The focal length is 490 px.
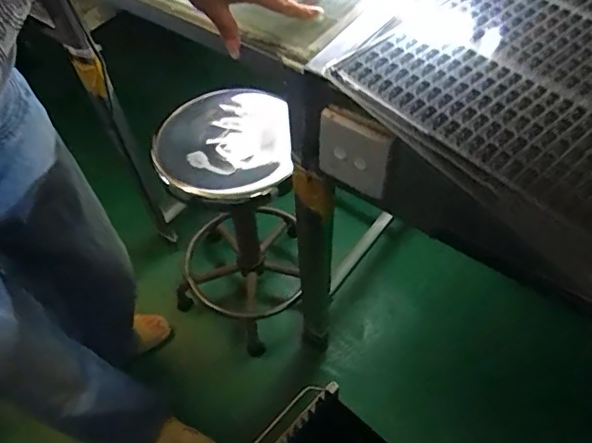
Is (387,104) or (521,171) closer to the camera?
(521,171)

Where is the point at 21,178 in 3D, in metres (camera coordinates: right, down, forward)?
(-0.324, -0.049, 0.576)

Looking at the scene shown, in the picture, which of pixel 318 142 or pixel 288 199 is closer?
pixel 318 142

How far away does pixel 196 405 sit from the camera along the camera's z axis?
1.115 metres

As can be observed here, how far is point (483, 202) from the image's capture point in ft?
1.412

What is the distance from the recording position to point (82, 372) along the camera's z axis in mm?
713

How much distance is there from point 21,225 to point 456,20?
80.5 centimetres

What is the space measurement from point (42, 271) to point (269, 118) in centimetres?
45.9

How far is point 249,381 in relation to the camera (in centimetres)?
114.7

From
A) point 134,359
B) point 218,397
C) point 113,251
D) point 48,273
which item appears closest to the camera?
point 48,273

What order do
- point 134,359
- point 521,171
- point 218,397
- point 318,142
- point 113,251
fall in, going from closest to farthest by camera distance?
point 521,171 < point 318,142 < point 113,251 < point 134,359 < point 218,397

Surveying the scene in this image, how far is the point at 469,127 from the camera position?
1.506 feet

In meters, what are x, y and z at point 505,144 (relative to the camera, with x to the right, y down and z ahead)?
(0.187, -0.067, 0.447)

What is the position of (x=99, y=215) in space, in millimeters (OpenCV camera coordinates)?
(-288, -8, 712)

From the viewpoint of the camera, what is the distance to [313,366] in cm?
113.4

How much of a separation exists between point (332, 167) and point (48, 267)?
403 mm

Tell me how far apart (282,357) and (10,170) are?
767 mm

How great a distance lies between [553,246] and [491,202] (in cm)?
6.1

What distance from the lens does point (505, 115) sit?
0.467 metres

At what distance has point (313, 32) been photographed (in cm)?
56.0

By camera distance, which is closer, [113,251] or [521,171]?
[521,171]

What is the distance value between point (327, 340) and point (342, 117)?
0.739 metres

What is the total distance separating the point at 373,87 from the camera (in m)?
0.497
